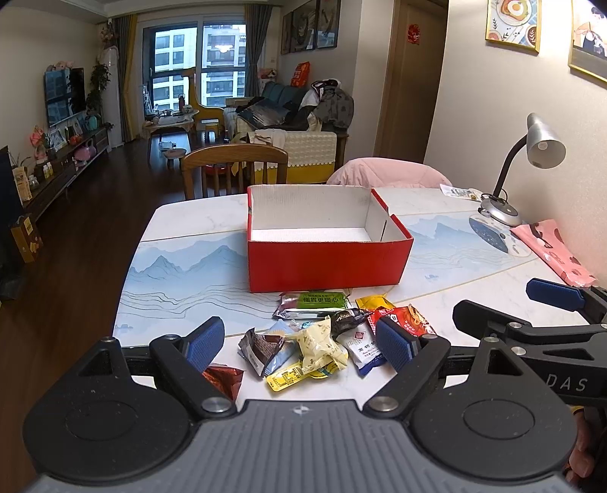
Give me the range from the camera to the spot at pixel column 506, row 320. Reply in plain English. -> Approximately 0.11 metres.
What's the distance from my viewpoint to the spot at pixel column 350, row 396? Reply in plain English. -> It's about 0.33 metres away.
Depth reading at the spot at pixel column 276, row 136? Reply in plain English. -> About 2.02 metres from the camera.
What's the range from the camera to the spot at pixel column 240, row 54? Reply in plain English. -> 4.04 metres from the camera.
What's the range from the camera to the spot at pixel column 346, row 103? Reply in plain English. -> 2.11 metres from the camera.
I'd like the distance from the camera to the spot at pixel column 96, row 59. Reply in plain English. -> It's 2.82 metres away.
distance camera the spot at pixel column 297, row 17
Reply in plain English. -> It's about 2.83 metres away.
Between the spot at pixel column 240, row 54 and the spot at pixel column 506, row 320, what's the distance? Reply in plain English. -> It comes to 5.32 metres.
